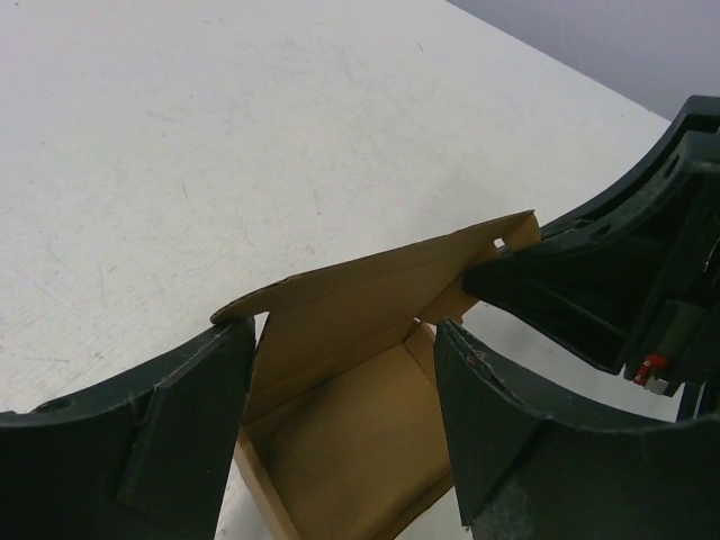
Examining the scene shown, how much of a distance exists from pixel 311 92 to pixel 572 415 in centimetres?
40.3

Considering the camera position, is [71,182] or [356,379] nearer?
[356,379]

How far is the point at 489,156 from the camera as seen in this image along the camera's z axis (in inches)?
16.17

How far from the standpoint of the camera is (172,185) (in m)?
0.33

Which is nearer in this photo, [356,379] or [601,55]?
[356,379]

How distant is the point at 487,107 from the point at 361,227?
0.22m

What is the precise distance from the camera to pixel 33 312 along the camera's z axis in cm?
26.1

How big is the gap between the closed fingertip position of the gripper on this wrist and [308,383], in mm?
108

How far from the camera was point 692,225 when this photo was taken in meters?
0.14

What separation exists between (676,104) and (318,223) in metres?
0.49

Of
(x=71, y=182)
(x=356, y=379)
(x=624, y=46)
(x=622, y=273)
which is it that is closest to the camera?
(x=622, y=273)

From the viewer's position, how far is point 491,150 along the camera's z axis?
0.42m

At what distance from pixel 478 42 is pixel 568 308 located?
1.440 feet

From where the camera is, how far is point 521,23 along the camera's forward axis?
58.2 centimetres

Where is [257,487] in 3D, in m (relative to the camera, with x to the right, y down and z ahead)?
(-0.050, 0.106, 0.218)

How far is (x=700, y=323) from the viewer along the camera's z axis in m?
0.15

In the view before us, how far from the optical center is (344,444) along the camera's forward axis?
0.811 ft

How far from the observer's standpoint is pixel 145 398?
0.255 ft

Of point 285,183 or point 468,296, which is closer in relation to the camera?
point 468,296

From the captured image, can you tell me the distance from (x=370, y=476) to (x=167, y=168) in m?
0.26

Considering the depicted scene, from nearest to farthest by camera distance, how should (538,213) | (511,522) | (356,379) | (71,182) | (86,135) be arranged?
(511,522)
(356,379)
(71,182)
(86,135)
(538,213)

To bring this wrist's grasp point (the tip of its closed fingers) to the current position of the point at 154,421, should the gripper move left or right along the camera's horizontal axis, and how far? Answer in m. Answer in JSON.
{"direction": "left", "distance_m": 0.031}

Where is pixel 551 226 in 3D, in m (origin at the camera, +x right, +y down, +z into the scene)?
(0.089, -0.022, 0.201)

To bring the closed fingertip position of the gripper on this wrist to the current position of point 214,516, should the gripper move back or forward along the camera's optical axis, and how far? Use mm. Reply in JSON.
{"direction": "back", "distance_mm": 38}

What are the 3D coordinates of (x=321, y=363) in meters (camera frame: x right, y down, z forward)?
(-0.019, 0.046, 0.227)

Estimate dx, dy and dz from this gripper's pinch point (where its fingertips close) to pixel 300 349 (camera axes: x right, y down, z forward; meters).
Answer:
(-0.019, 0.015, 0.042)

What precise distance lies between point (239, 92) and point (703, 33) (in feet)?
1.65
